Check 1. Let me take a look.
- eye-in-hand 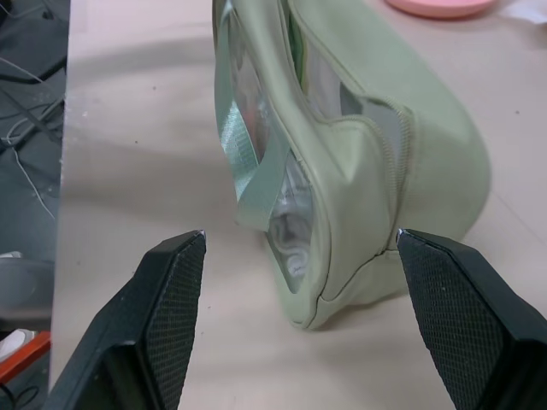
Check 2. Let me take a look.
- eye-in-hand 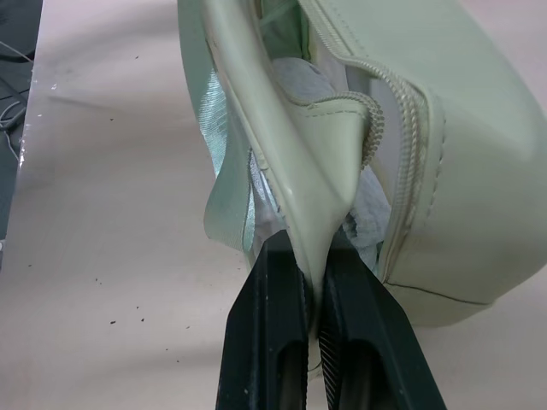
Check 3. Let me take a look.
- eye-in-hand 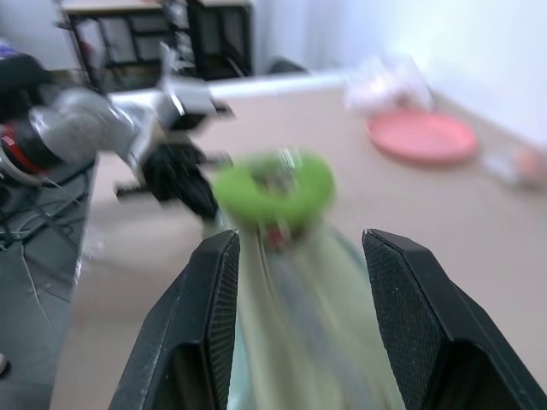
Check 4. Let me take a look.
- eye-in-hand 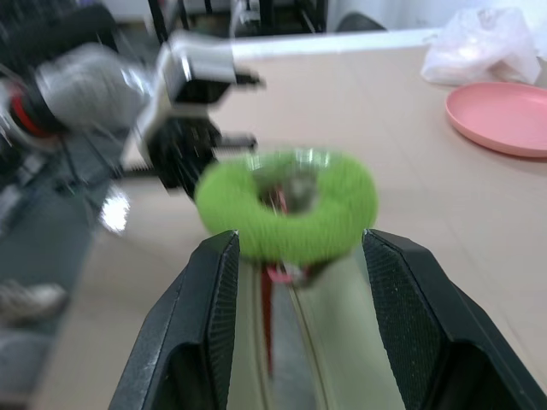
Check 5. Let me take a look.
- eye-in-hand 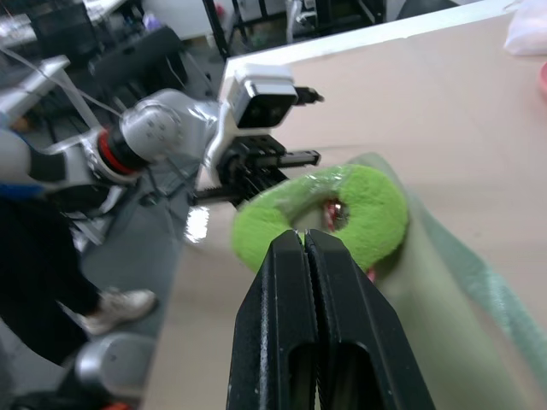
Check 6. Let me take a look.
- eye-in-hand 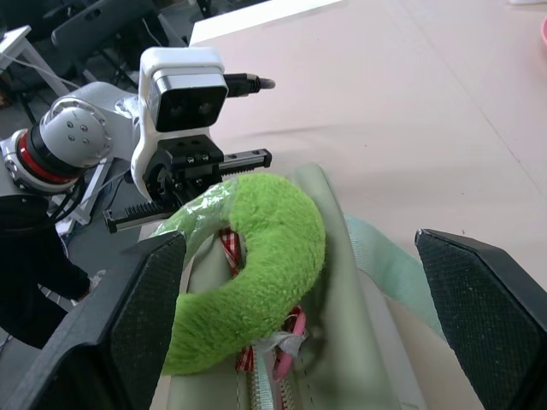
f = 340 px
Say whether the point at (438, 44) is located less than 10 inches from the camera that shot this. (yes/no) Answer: no
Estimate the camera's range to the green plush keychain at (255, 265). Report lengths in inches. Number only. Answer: 4.4
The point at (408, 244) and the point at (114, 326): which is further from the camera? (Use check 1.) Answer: point at (408, 244)
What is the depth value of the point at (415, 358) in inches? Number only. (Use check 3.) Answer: 2.6
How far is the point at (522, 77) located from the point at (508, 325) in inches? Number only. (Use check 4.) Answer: 19.7
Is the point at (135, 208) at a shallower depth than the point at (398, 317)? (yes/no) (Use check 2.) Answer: no
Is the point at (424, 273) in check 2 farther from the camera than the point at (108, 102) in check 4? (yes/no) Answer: no
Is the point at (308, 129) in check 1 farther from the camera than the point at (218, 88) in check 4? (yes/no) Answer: no
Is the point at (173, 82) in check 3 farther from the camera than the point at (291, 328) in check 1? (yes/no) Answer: yes
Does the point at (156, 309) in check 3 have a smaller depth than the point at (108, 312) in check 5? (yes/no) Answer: yes
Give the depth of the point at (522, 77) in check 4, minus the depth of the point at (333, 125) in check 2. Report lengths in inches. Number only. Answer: 19.3
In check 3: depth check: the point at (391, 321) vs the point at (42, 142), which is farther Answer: point at (42, 142)
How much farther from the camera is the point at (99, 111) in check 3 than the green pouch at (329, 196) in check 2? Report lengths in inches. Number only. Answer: 9.9
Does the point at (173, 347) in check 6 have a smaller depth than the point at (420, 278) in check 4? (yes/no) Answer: no
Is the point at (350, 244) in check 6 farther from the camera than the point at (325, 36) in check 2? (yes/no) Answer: yes
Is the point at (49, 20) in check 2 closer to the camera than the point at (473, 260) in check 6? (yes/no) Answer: no
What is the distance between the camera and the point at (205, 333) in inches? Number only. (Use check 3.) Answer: 2.3
